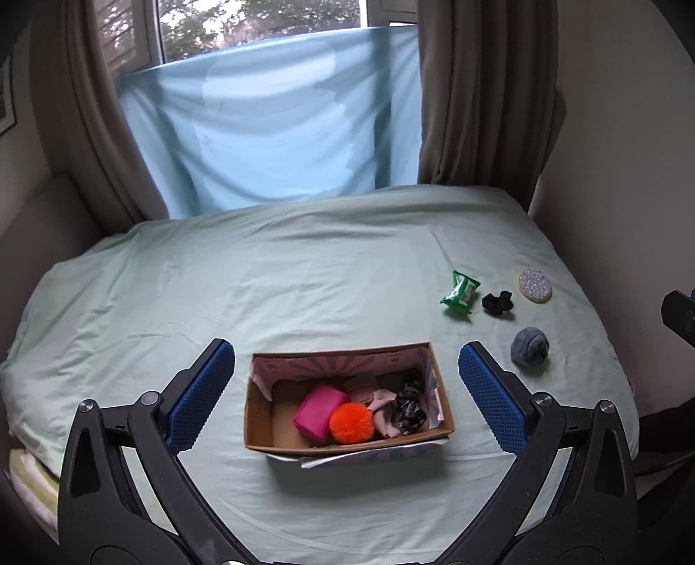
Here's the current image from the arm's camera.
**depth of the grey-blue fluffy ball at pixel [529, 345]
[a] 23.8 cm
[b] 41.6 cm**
b

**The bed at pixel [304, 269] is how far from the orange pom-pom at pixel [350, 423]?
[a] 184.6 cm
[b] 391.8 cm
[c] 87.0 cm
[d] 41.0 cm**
d

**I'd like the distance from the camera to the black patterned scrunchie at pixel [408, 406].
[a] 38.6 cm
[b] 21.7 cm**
a

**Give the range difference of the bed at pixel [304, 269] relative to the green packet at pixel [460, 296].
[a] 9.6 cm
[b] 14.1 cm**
b

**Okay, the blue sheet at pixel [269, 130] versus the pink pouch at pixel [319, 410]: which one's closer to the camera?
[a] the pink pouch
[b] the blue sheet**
a

